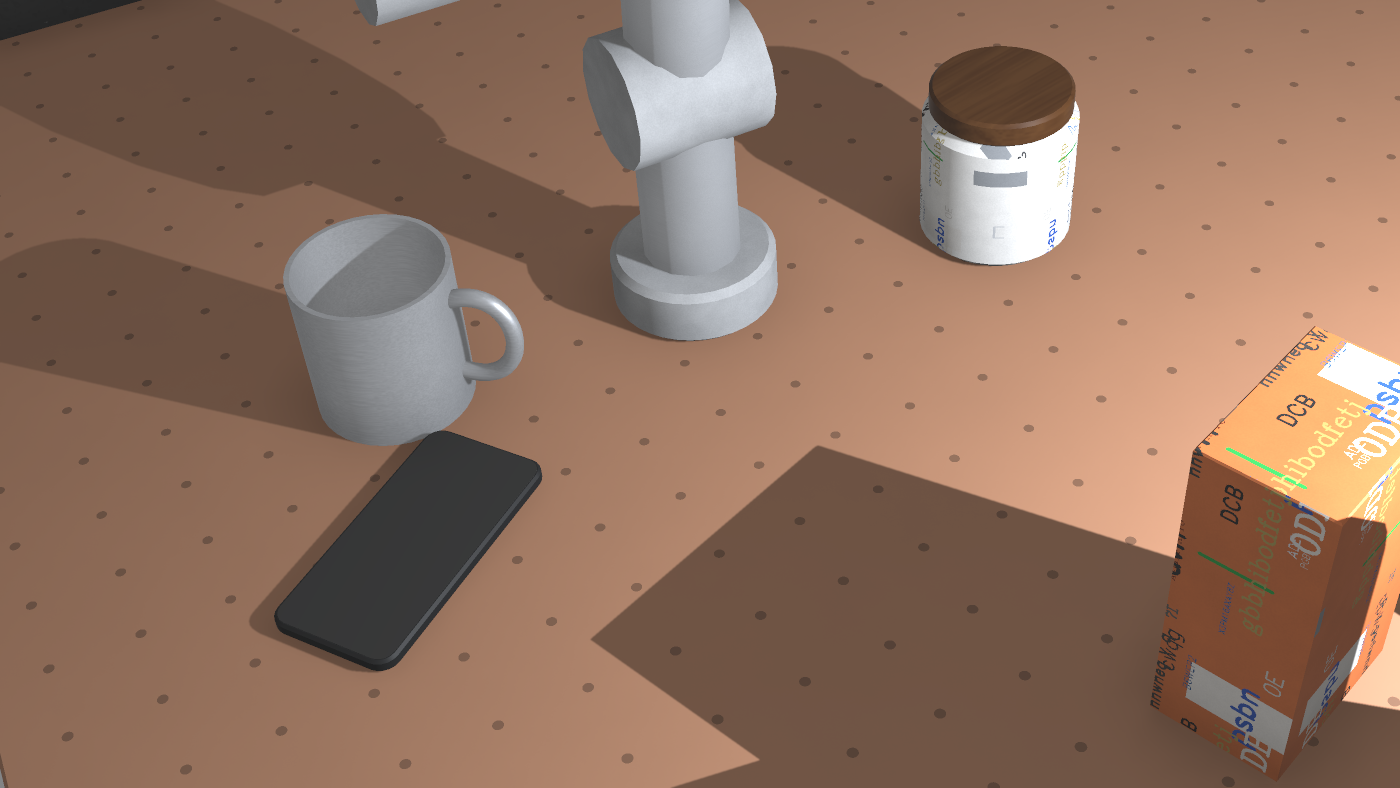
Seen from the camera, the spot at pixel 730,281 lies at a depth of 1.04 m.
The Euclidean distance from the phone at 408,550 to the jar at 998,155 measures 0.39 m.
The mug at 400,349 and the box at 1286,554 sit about 0.46 m from each other.
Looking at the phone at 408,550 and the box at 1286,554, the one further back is the phone.
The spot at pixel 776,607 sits 0.91 m from the camera.
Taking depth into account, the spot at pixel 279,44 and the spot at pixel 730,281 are 0.46 m apart.
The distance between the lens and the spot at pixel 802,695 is 0.87 m.
